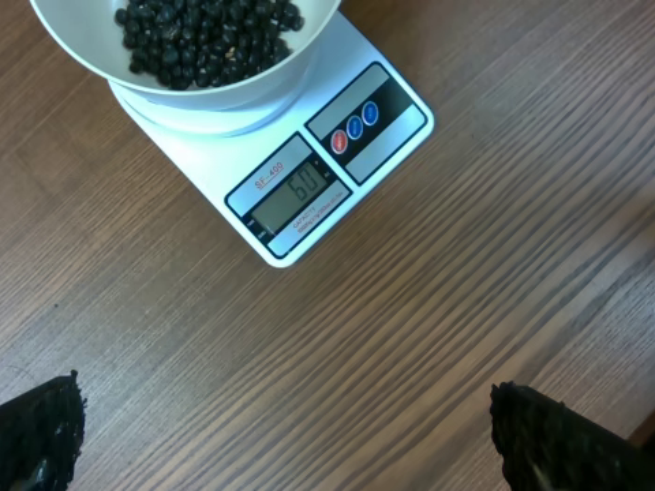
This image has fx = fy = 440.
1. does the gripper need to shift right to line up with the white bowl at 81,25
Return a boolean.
False
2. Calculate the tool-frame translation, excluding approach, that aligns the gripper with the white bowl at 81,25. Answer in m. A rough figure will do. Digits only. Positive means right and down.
-0.12, -0.08
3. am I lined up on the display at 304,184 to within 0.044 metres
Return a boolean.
True
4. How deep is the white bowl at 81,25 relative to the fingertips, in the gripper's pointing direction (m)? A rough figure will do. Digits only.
0.20
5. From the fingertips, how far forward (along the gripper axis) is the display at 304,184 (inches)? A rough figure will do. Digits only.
8
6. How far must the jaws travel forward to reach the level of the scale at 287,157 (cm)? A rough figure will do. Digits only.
22
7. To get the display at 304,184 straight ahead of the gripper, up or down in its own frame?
down
